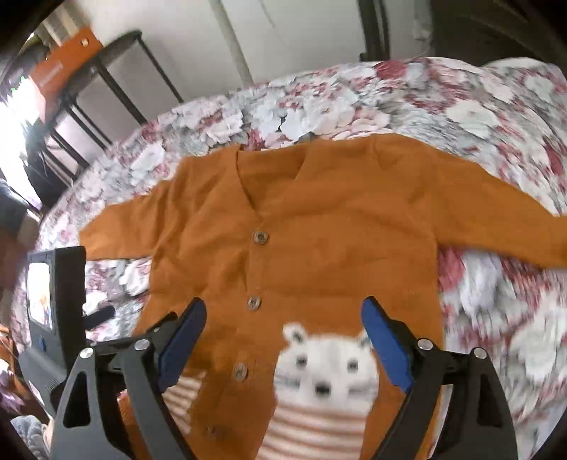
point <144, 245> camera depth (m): 0.274
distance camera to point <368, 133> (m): 0.240
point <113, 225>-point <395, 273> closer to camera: point <395, 273>
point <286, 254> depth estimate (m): 0.194
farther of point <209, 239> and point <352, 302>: point <209, 239>
